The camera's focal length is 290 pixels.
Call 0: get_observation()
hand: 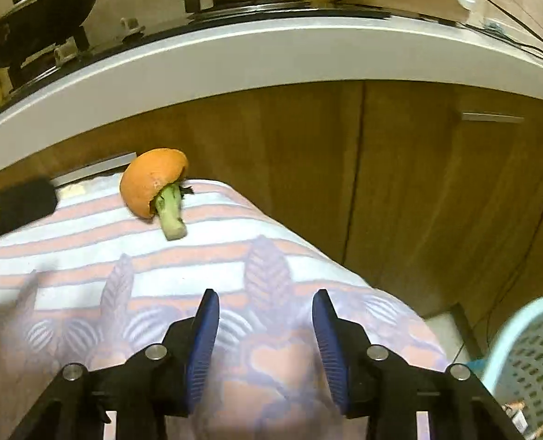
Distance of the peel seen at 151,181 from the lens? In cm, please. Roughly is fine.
19
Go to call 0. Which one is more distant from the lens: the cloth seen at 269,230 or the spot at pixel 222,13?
spot at pixel 222,13
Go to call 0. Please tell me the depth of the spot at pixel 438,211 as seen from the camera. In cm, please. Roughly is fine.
40
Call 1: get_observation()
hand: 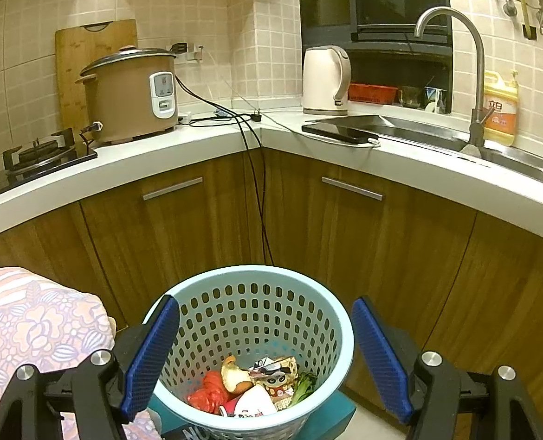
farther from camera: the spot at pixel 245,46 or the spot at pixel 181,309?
spot at pixel 245,46
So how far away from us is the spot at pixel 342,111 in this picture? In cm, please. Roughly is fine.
91
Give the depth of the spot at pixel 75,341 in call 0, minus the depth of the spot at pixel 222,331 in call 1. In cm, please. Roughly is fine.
-33
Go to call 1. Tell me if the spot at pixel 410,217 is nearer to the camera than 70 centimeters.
Yep
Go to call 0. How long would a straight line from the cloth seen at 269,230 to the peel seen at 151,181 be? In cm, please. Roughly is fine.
9
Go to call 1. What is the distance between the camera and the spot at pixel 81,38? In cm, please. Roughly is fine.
69
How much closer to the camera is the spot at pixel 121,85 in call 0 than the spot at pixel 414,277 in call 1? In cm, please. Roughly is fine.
30
